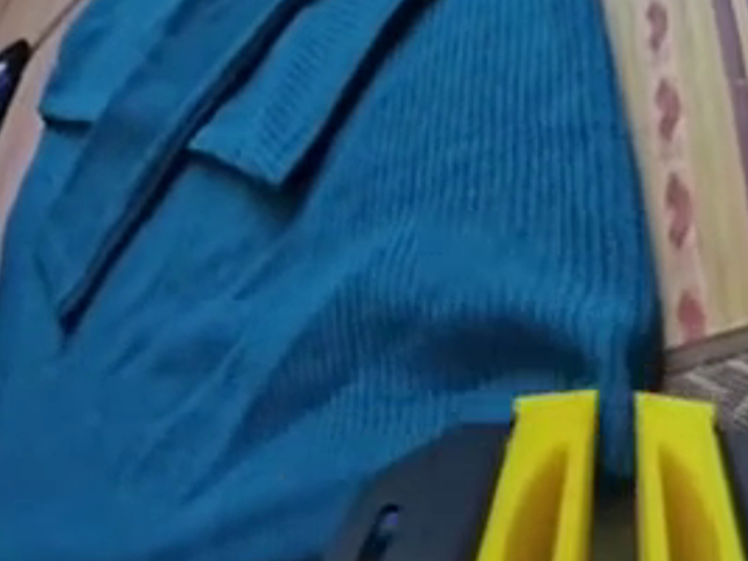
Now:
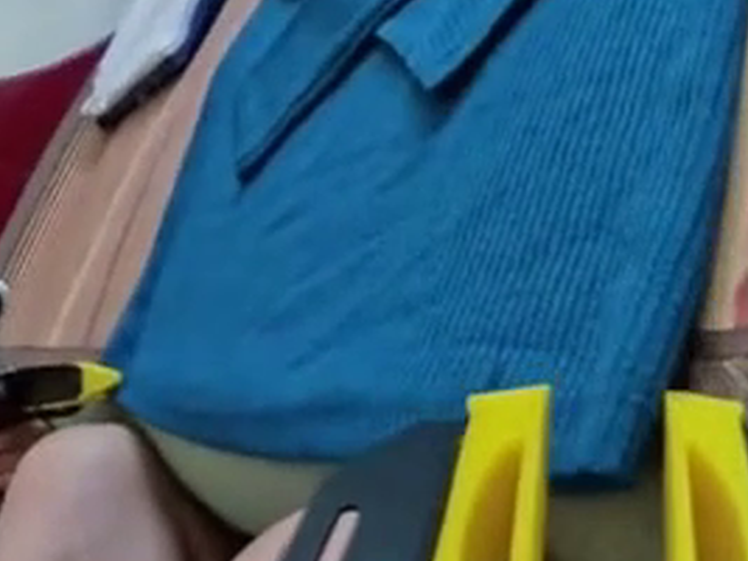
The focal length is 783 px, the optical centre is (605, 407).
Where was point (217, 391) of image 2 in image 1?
[95, 549]
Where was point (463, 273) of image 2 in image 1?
[369, 361]
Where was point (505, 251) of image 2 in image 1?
[413, 328]
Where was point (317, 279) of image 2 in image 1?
[188, 408]
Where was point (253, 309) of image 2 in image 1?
[116, 458]
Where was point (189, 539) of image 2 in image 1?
out of view
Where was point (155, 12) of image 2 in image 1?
out of view
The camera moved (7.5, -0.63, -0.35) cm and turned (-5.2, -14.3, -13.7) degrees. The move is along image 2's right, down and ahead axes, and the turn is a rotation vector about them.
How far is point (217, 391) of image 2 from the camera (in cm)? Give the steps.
Match in image 1: (95, 549)
Lens distortion: too large to triangulate
Estimated depth ≈ 69.7 cm
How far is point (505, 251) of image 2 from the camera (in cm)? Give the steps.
Match in image 1: (413, 328)
Lens distortion: small
Without the rotation = (413, 328) rotated by (5.2, 14.3, 13.7) degrees = (641, 239)
Disparity in x = 641 - 505 = 136 px
Pixels from centre = 641 - 605 = 36 px
Depth = (focal length × move right - pixels from centre × move ahead) / disparity = (783 × 7.5 - 36 × (-0.35)) / 136 = (5872.5 - (-12.6)) / 136 = 5885.1 / 136 = 43.3 cm
